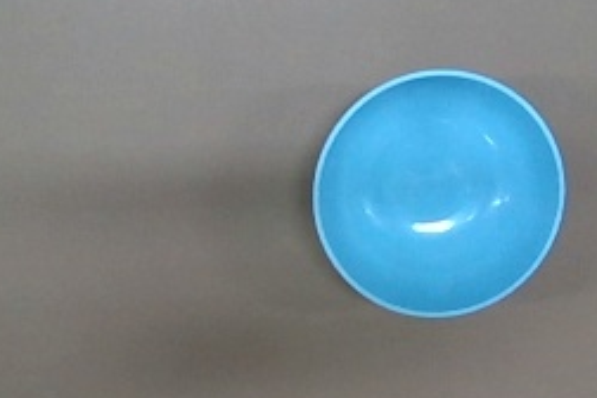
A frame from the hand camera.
<question>Tell me: right or left, which way does the blue bowl at [437, 178] have to move to be centred across the width of the photo?</question>
<answer>left</answer>
<question>Is a finger opening of 60 mm wide enough for the blue bowl at [437, 178]? (yes/no)</question>
<answer>no</answer>
